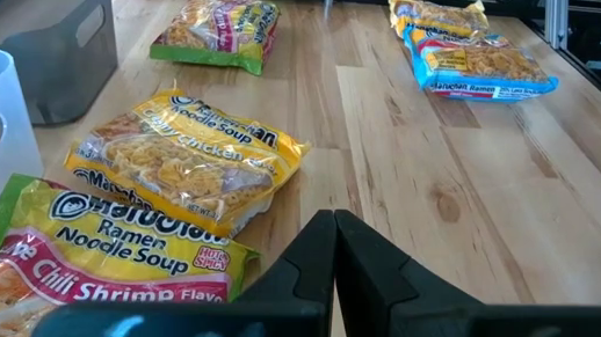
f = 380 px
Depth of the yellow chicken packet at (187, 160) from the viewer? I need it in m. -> 0.243 m
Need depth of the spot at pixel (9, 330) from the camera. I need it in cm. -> 15.7 cm
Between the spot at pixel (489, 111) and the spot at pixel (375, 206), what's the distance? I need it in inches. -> 7.7 in
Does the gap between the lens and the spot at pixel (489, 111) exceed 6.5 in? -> yes
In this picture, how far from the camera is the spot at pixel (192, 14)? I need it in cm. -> 40.2 cm
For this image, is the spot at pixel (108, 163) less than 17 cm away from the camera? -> no
